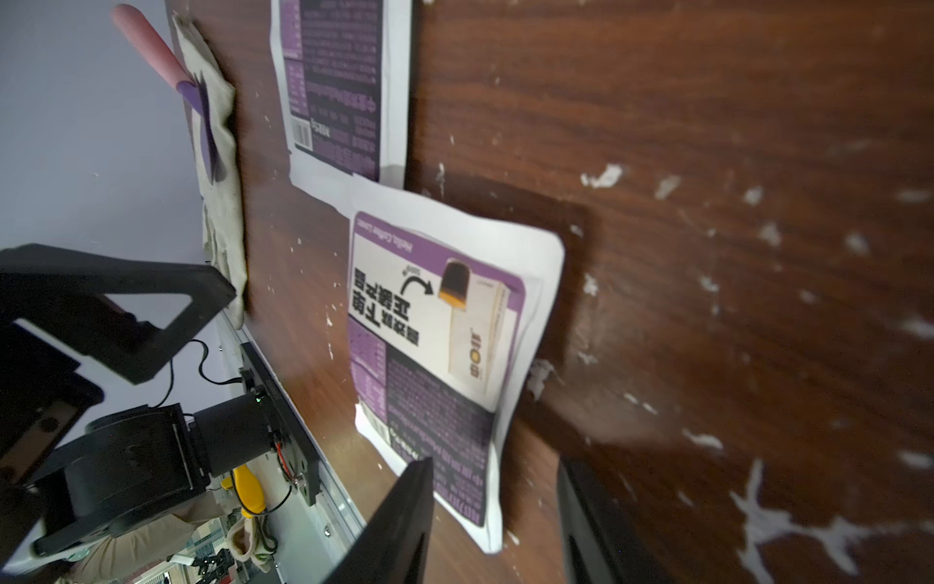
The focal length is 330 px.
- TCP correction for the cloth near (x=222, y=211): left: 0.24 m, up: 0.02 m
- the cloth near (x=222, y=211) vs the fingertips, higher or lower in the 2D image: higher
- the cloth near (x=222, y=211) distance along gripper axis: 0.24 m
